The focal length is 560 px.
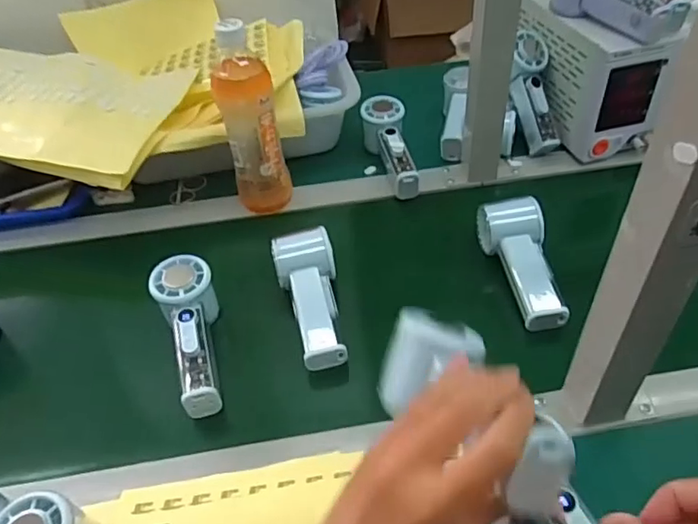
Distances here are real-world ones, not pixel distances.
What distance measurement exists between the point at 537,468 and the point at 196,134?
546mm

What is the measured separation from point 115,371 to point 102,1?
0.65 m

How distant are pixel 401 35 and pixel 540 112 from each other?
5.412 ft

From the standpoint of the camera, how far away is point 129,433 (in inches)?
44.01

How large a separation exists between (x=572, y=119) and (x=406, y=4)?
167.3 cm

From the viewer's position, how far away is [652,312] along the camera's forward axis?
14.06 inches

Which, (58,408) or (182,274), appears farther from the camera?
(58,408)

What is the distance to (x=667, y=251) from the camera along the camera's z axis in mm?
321

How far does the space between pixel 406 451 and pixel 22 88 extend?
0.70 meters

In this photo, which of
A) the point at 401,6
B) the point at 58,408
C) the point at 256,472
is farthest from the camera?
the point at 401,6

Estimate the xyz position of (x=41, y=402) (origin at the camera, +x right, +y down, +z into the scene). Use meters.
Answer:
(-0.545, 0.249, 1.014)

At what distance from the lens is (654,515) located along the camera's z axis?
0.27m

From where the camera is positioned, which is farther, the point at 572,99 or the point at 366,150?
the point at 366,150

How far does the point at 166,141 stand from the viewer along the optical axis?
2.139 ft

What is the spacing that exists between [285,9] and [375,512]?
2.547 feet

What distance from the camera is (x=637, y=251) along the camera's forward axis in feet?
1.12

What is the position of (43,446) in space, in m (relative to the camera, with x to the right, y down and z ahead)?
(-0.541, 0.328, 1.015)

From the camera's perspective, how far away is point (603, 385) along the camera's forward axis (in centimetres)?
41.9

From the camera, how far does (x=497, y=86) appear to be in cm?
61.2

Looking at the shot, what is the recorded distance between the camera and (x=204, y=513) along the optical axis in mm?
426

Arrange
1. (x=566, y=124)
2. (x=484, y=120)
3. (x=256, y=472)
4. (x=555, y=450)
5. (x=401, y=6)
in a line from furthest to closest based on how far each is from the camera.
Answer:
1. (x=401, y=6)
2. (x=566, y=124)
3. (x=484, y=120)
4. (x=256, y=472)
5. (x=555, y=450)

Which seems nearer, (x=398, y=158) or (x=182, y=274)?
(x=182, y=274)

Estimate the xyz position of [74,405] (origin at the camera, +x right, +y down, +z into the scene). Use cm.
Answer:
(-50.6, 26.5, 105.3)
